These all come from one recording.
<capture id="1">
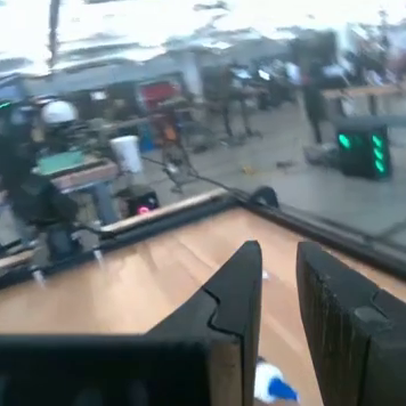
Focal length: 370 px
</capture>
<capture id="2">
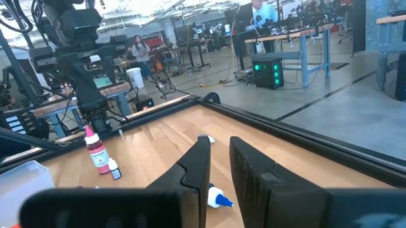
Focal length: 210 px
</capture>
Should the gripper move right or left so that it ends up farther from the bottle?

right

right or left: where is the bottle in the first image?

right

